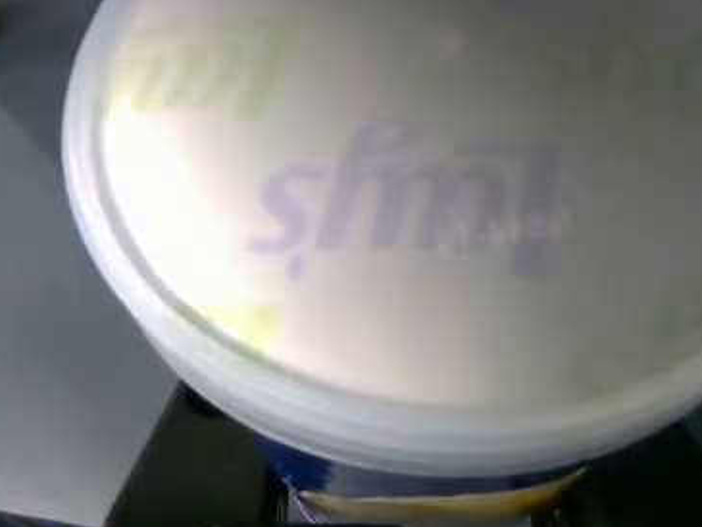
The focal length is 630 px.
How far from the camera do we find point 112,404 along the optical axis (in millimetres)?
280

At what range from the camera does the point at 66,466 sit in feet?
0.88

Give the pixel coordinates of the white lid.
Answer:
(443, 195)

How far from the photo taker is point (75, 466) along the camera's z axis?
26.7 centimetres

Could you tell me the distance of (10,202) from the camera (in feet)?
1.12

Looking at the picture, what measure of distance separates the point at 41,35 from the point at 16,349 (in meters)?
0.23

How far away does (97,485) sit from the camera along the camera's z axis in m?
0.26

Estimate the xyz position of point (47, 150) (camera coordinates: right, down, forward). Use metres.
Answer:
(-0.173, -0.064, 0.359)

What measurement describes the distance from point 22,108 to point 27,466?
0.717 feet

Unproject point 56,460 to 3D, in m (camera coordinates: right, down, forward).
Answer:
(-0.124, 0.083, 0.268)

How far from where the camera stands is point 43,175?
0.35 metres

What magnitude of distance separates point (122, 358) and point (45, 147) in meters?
0.15

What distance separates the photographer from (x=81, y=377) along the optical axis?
0.29 metres

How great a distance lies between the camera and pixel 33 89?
15.20 inches
